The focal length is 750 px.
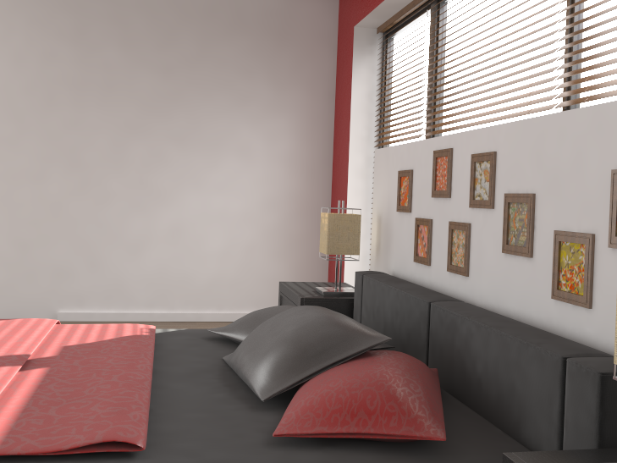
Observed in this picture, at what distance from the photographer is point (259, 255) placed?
5529 mm

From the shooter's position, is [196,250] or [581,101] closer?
[581,101]

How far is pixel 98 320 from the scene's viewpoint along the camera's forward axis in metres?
5.32

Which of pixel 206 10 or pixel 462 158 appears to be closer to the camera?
pixel 462 158

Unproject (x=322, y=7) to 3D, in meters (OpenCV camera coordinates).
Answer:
(0.11, -1.67, 5.52)

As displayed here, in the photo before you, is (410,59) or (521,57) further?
(410,59)

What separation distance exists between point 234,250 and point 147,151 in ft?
3.05

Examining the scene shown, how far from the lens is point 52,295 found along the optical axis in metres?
5.27

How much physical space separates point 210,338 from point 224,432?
4.19 ft

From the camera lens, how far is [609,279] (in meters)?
1.90

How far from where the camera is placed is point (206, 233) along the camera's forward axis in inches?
215

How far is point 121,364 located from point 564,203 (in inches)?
58.4

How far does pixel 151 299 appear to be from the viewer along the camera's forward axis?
17.7 ft

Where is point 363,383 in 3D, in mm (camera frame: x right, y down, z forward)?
(143, 394, 1953)

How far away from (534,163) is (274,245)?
11.1 ft

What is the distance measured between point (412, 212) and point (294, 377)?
57.5 inches

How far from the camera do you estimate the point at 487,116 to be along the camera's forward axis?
11.4 feet

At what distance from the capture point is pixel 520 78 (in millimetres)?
3039

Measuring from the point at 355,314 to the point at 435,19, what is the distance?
5.58ft

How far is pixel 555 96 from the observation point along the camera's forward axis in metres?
2.85

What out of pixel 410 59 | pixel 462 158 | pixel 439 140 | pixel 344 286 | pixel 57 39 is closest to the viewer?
pixel 462 158

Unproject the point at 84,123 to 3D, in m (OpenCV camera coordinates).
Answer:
(-1.55, -0.75, 5.25)

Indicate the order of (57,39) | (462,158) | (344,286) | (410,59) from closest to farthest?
(462,158)
(344,286)
(410,59)
(57,39)
